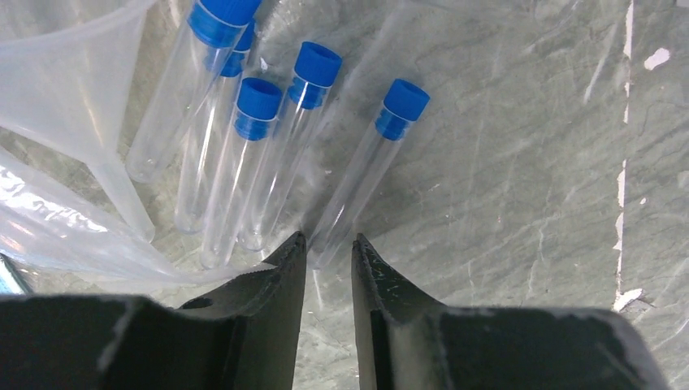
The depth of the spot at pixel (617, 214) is 15 centimeters.
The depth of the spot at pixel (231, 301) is 7 centimeters.
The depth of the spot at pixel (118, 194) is 14 centimeters.
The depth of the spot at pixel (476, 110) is 12 centimeters.
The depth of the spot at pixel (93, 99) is 12 centimeters.
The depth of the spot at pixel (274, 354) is 9 centimeters.
